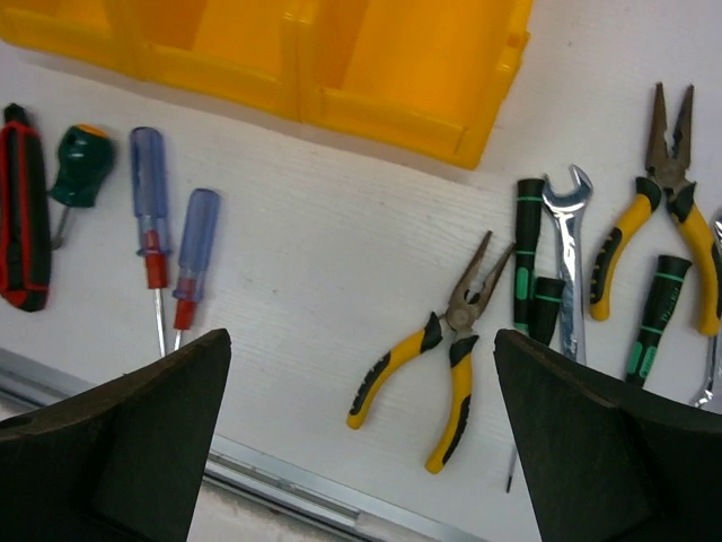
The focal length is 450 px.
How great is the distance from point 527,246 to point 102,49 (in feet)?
1.04

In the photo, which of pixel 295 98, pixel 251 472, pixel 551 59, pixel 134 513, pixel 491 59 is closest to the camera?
pixel 134 513

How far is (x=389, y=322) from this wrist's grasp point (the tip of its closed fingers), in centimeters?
16.3

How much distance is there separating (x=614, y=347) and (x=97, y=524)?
0.30 meters

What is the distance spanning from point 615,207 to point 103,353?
15.16 inches

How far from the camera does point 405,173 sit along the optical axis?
0.31 m

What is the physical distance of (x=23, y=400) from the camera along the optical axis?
0.35m

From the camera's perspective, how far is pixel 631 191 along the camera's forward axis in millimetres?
290

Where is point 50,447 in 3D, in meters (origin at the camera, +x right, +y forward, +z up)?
(-0.047, 0.065, -0.026)

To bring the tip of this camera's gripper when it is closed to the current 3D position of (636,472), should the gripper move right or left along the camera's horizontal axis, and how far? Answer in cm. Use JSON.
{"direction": "right", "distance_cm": 4.7}

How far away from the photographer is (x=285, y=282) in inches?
12.62

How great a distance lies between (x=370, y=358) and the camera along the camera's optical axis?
31.1cm

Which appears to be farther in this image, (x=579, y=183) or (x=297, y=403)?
(x=297, y=403)

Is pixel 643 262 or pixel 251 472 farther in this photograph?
pixel 251 472

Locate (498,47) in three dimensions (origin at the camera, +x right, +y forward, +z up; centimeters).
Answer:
(7.0, 23.3, 11.9)

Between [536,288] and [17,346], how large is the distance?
0.40 m

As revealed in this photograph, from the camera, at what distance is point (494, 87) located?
0.770 feet

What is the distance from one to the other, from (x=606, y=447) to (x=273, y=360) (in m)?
0.27

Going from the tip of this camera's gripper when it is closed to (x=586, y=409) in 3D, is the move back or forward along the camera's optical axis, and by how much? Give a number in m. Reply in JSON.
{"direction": "back", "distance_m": 0.060}

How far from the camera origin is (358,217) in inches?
12.37

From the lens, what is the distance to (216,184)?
0.33m

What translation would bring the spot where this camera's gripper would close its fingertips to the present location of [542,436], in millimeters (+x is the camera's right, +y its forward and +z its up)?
(46, -37, -18)

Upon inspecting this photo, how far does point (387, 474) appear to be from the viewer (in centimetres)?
30.9

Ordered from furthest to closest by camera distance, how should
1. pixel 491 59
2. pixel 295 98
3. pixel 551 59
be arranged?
pixel 551 59, pixel 295 98, pixel 491 59

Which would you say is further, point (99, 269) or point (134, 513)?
point (99, 269)

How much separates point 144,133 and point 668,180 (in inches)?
14.04

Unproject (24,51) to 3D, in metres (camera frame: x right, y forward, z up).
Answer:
(-0.274, 0.351, 0.178)
